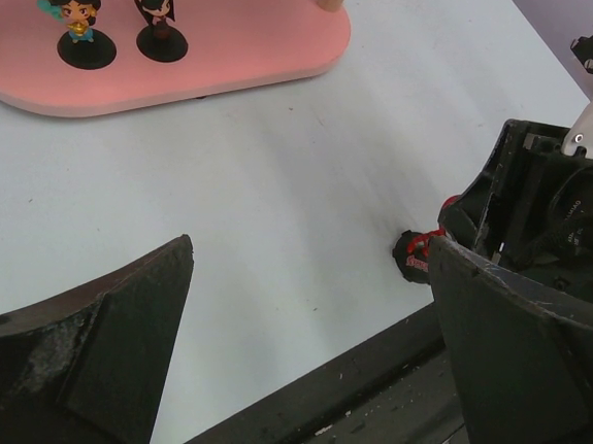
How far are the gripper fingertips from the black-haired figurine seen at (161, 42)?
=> 32.3 cm
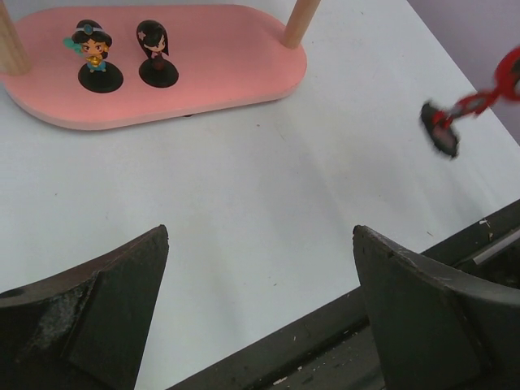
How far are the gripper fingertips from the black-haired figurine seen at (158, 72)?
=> 31.9 cm
